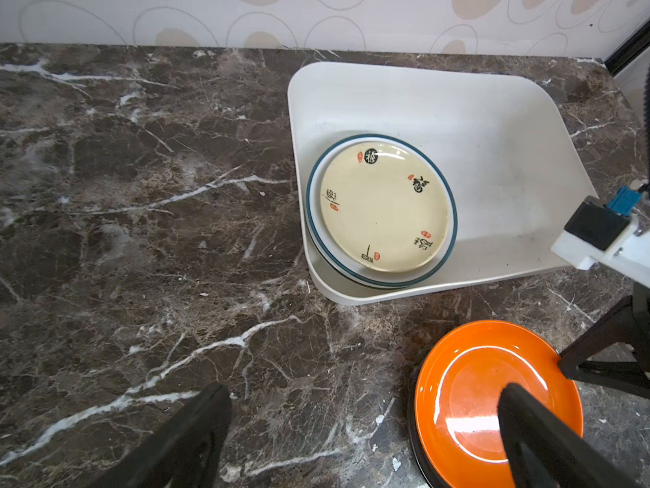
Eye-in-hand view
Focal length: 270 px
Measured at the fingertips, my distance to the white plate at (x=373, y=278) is 0.185 m.
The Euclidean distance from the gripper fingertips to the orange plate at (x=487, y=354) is 0.249 m.
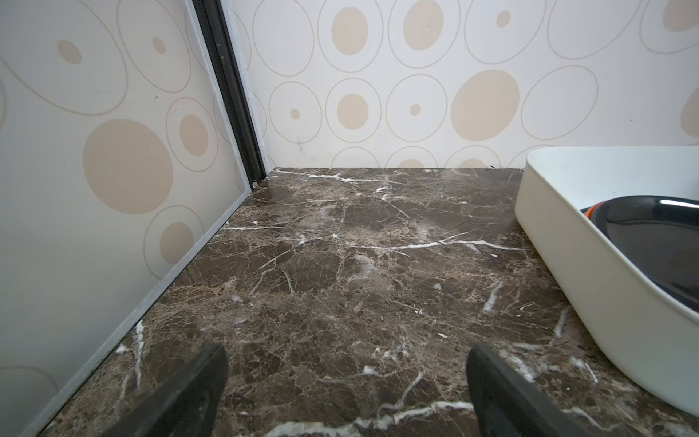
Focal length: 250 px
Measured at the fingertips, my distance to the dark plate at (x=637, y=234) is 0.286 m.
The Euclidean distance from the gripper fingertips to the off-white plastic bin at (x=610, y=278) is 0.199 m.
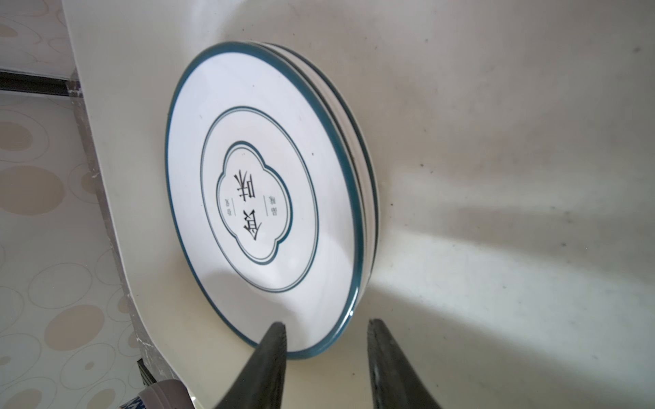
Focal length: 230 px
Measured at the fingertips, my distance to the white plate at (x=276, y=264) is 0.066 m.
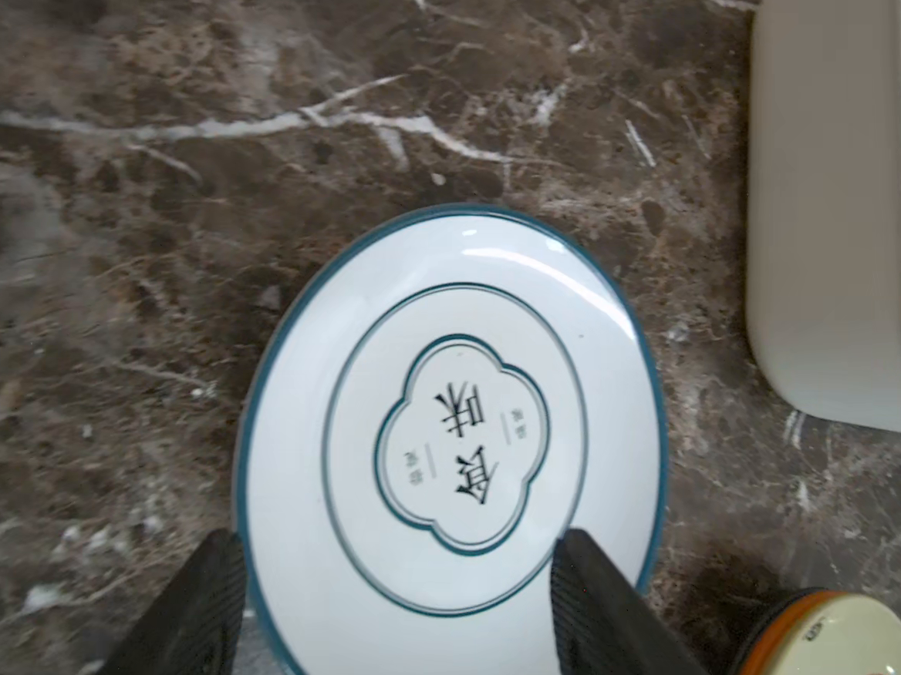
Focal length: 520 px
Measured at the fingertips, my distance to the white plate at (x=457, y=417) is 0.113 m.
